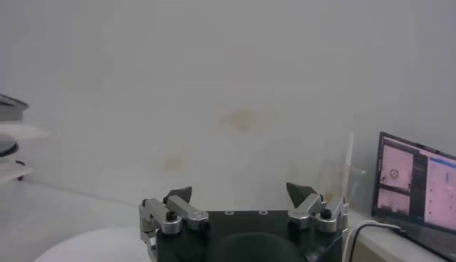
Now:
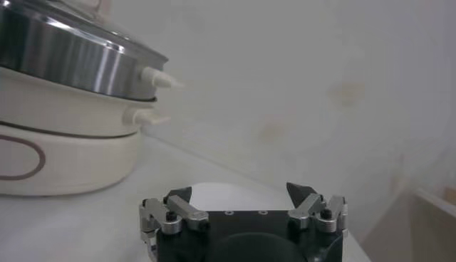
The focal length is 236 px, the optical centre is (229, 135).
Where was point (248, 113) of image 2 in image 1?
[148, 146]
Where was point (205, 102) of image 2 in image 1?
[101, 140]
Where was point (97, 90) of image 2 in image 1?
out of view
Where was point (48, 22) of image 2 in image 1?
out of view
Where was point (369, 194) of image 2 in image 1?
[271, 208]
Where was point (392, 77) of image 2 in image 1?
[275, 103]
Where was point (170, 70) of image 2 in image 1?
[57, 108]
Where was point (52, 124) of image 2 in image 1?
out of view
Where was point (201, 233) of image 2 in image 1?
on the gripper
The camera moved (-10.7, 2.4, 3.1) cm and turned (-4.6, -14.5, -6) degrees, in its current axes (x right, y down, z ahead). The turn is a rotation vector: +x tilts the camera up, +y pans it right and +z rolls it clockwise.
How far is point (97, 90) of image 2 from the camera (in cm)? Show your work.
Same point in image 1: out of view, so can't triangulate
Estimated depth ≈ 27.7 cm
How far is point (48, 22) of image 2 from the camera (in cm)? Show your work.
Same point in image 1: out of view, so can't triangulate
Estimated depth ≈ 22.8 cm
